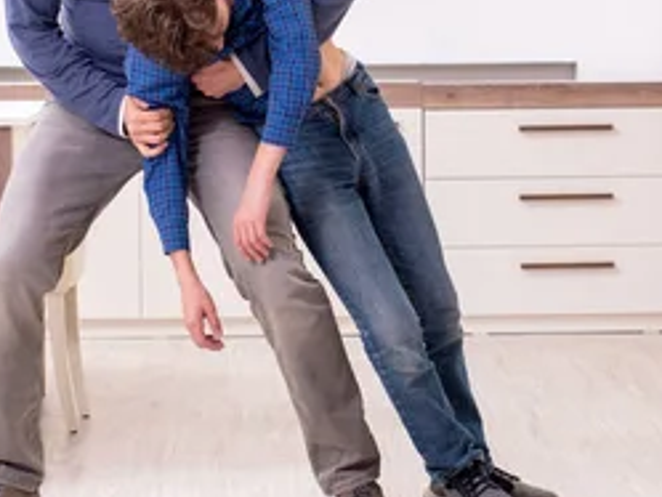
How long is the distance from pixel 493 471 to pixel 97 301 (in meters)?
2.75

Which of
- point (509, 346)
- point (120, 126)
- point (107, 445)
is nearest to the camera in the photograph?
point (120, 126)

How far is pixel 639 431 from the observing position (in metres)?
4.47

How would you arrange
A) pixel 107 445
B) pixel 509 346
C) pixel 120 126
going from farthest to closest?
pixel 509 346 > pixel 107 445 > pixel 120 126

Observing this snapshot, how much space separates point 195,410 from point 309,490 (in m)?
1.02

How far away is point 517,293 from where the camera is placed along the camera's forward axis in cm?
611

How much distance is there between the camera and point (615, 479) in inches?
155

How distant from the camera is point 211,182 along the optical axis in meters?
3.33

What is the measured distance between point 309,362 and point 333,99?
1.47 feet

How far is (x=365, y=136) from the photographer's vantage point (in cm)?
345

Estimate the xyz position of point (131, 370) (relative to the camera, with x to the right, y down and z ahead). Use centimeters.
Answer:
(-55, 34, 555)

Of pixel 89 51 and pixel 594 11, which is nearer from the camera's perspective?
pixel 89 51

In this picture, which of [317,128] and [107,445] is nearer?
[317,128]

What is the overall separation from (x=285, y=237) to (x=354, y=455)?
396 millimetres

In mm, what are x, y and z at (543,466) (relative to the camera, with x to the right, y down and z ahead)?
(434, 444, 4083)

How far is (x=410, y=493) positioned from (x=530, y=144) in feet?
7.84

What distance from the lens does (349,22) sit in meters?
6.45

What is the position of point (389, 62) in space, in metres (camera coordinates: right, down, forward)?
(0.19, -0.60, 6.46)

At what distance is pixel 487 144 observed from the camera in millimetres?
6049

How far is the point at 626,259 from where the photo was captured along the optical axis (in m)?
6.09

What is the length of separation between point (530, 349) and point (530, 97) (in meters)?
0.78

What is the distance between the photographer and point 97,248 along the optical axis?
613 cm

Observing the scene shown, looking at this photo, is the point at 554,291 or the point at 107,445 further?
the point at 554,291
